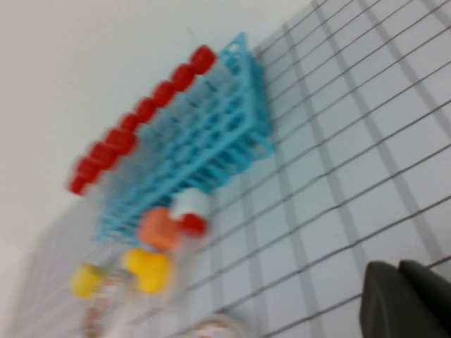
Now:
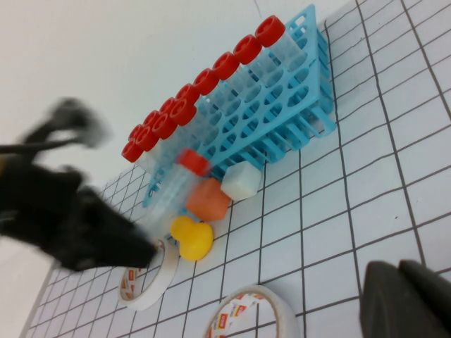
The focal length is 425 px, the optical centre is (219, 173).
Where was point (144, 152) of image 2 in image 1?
[88, 184]
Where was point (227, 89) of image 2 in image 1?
[167, 116]
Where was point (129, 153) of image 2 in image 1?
[72, 186]
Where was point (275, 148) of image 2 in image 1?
[219, 173]
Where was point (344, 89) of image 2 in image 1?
[279, 110]
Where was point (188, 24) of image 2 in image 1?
[123, 53]
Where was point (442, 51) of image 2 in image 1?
[365, 72]
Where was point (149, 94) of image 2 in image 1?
[89, 122]
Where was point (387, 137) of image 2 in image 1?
[323, 157]
